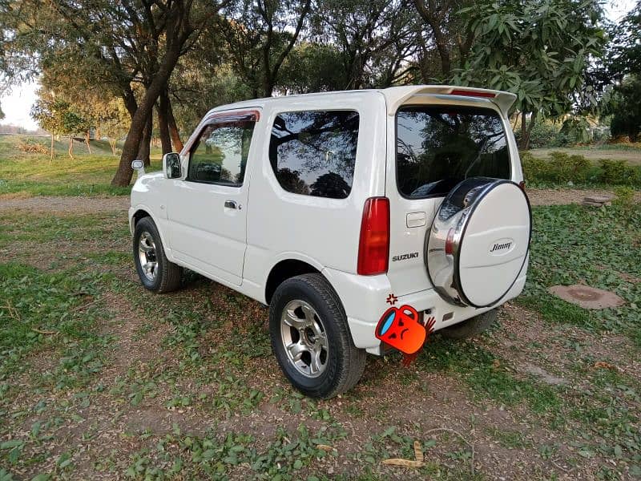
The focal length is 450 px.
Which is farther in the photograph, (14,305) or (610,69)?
(610,69)

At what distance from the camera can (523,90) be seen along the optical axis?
4.66 meters

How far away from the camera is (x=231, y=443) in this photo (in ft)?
8.38

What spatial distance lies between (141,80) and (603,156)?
1771 centimetres

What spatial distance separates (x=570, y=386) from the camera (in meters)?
3.14

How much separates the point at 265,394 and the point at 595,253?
16.6 ft

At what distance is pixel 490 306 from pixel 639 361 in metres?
1.50

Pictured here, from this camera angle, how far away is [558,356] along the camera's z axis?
355cm

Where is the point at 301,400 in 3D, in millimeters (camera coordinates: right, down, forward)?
(-125, 1062, 2971)

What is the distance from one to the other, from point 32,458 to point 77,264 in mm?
3613

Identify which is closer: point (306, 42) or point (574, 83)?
point (574, 83)

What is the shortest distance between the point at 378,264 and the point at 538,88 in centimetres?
345

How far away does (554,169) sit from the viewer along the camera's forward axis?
12.1 m

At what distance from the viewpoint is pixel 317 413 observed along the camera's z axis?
2.84 meters

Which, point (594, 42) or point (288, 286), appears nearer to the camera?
point (288, 286)

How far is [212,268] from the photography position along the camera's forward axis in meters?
3.76

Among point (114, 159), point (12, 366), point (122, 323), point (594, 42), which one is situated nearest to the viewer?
point (12, 366)

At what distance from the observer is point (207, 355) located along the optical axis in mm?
3506

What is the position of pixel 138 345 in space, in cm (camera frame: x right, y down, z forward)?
(-149, 86, 365)

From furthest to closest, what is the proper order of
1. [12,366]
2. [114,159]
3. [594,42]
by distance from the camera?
[114,159]
[594,42]
[12,366]

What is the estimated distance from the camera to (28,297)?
4.51 meters

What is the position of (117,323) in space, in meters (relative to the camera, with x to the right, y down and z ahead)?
(-1.84, 0.75, 4.05)

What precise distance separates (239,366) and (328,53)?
56.5 ft
